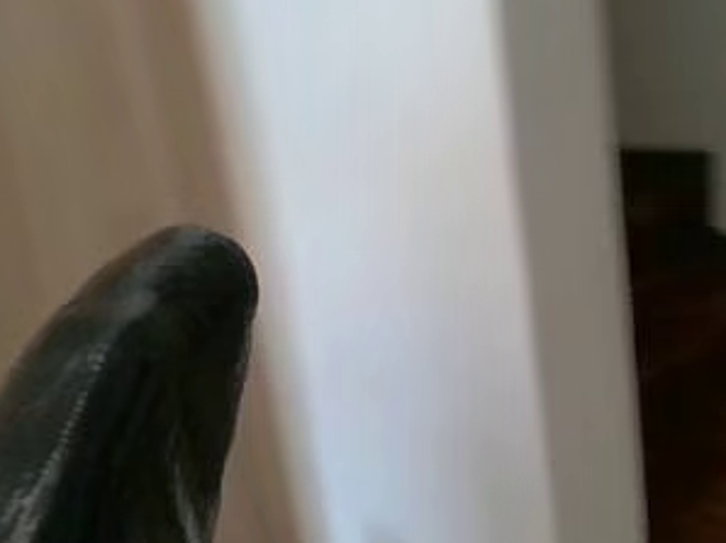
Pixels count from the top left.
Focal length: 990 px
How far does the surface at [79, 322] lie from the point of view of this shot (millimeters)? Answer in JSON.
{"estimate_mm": 75}
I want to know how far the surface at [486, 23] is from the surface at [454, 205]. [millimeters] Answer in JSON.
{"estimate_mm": 177}
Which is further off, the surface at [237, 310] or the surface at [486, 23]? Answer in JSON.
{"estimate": "surface at [486, 23]"}
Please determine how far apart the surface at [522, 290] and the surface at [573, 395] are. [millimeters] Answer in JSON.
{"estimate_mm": 120}
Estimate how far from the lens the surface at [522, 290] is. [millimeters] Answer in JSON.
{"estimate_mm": 905}
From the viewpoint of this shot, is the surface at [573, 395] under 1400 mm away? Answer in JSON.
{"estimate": true}
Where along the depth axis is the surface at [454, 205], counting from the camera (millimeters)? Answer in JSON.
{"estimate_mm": 944}
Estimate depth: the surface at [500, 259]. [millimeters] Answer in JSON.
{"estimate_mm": 918}
